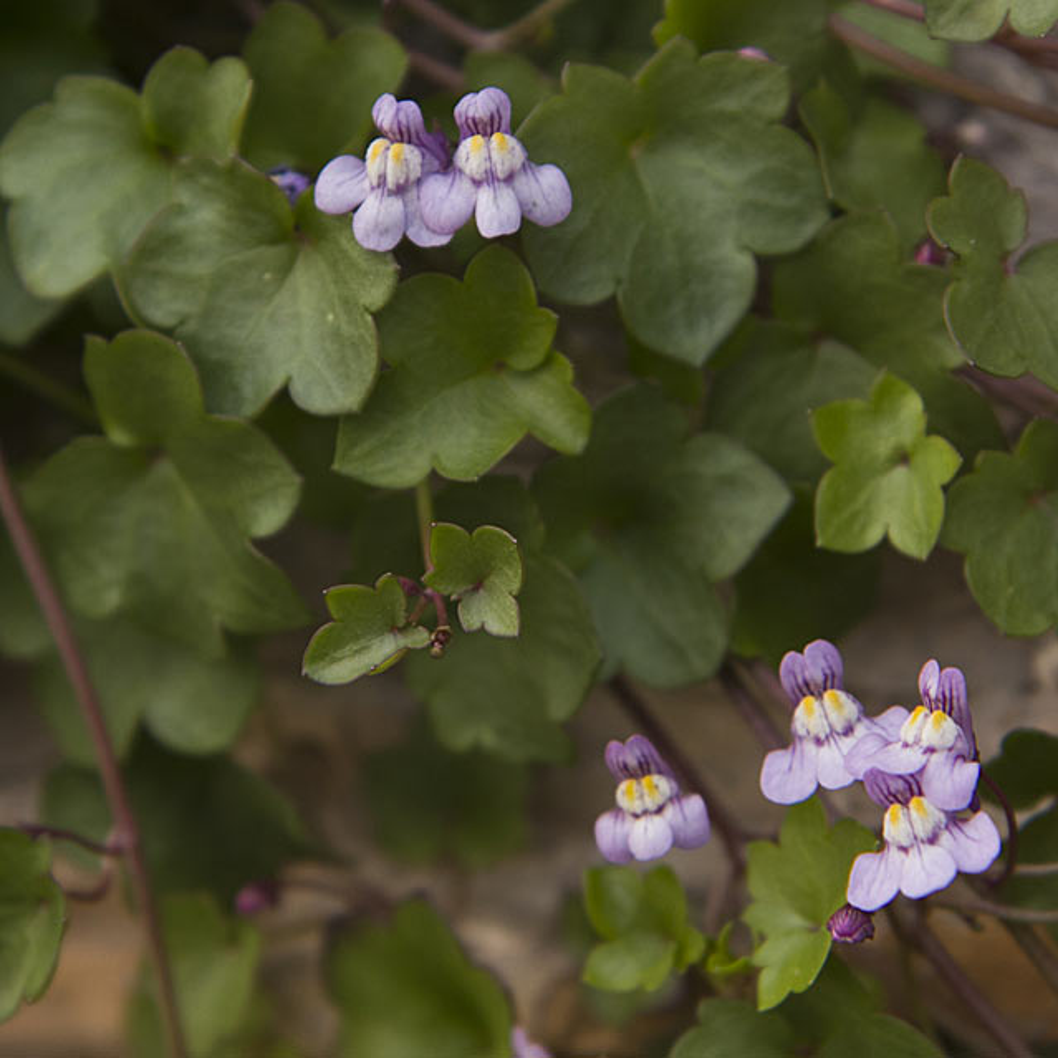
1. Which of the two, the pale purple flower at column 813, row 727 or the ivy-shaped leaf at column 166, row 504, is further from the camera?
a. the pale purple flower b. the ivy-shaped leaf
b
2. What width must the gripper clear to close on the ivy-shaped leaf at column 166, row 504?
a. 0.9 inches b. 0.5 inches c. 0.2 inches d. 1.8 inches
a
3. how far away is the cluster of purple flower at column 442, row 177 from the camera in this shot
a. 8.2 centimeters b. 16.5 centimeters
b
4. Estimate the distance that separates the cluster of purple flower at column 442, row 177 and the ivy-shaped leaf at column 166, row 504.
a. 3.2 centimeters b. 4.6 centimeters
b
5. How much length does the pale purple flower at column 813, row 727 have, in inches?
0.5 inches
